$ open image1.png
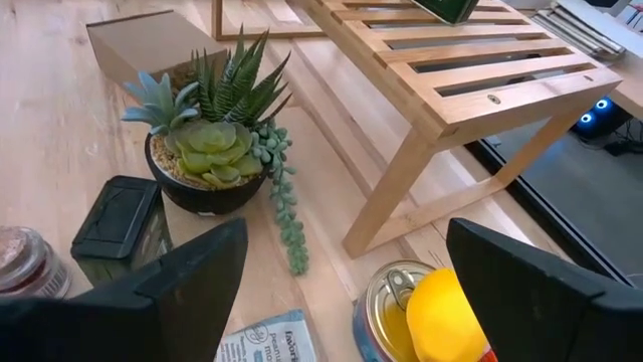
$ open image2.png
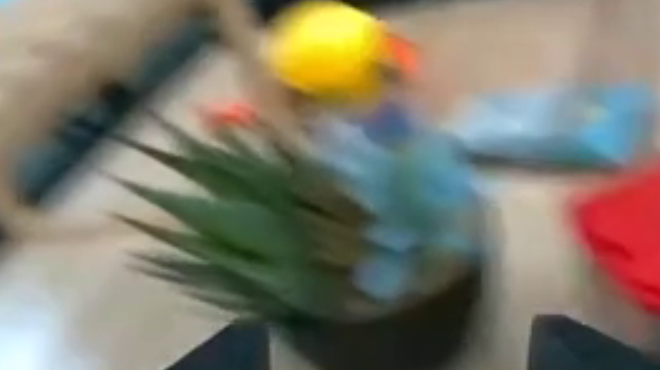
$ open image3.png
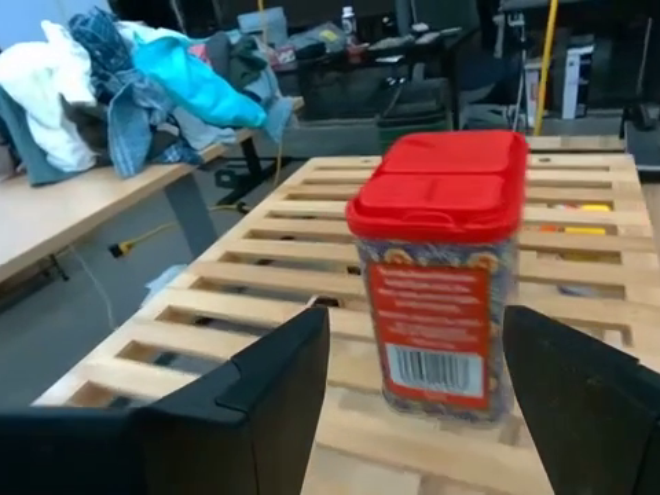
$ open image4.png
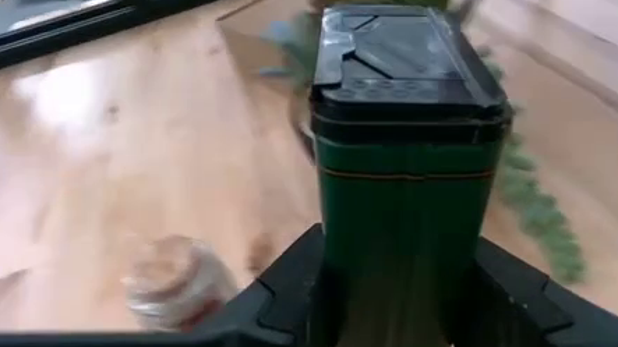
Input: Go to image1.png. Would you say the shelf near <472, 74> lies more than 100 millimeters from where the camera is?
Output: yep
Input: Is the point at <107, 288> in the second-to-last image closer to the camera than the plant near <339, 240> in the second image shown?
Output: nope
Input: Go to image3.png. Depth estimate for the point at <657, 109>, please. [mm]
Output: about 678 millimeters
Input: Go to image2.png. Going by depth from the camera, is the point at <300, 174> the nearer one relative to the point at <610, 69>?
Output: yep
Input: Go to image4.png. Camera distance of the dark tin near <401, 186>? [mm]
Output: about 70 millimeters
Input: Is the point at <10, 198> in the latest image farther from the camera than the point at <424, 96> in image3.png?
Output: yep
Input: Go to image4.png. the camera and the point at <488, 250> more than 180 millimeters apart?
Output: nope
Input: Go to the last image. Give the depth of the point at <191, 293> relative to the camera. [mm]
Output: about 189 millimeters
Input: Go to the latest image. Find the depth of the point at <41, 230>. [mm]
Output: about 331 millimeters
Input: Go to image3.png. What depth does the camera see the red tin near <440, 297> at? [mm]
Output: about 132 millimeters
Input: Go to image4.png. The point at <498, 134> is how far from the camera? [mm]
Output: about 65 millimeters
